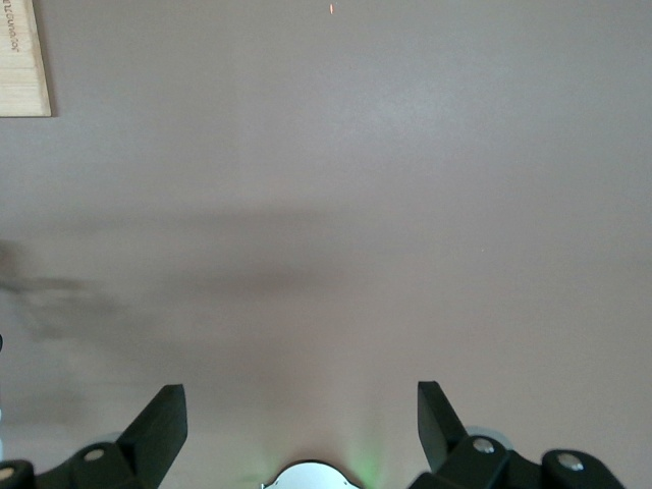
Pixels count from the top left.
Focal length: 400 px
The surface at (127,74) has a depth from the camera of 567 millimeters.
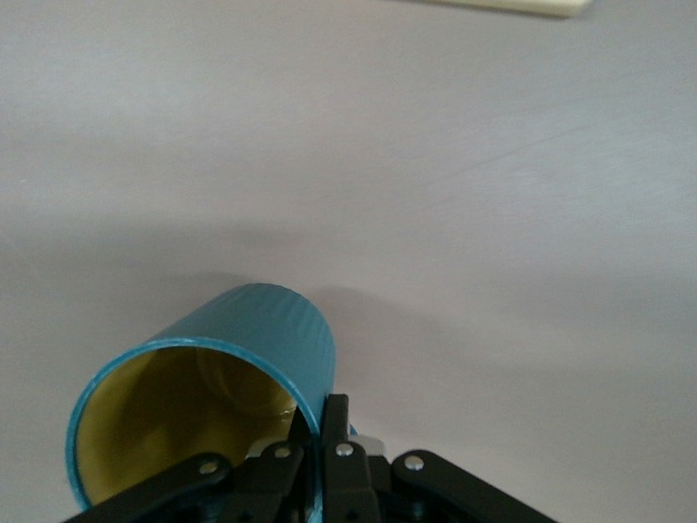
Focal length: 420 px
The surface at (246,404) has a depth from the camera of 218 millimeters.
